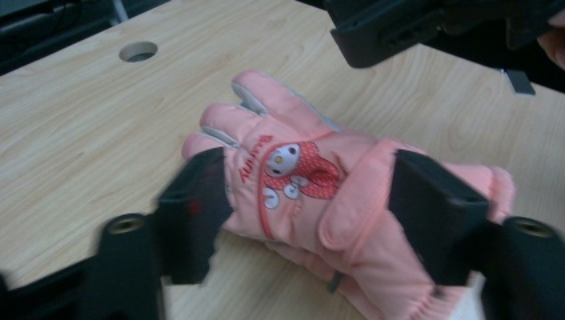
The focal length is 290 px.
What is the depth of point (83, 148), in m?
0.281
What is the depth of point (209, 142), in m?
0.203
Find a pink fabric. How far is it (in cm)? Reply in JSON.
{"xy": [308, 168], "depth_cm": 17.1}
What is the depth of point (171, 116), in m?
0.309
